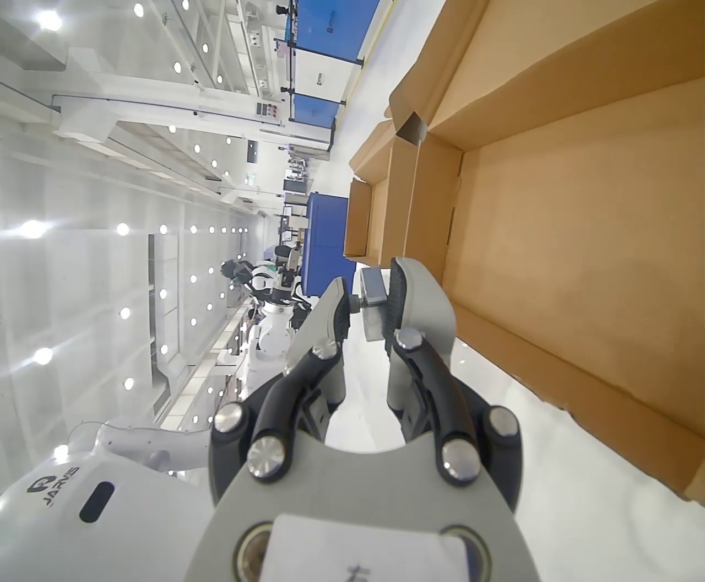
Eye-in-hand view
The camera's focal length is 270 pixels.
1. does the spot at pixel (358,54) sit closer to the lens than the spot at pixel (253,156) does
Yes
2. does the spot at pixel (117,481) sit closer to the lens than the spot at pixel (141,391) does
Yes
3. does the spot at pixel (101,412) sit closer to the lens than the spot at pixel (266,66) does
Yes
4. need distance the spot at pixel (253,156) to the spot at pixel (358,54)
Approx. 12.5 feet
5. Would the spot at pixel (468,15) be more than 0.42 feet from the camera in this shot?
Yes
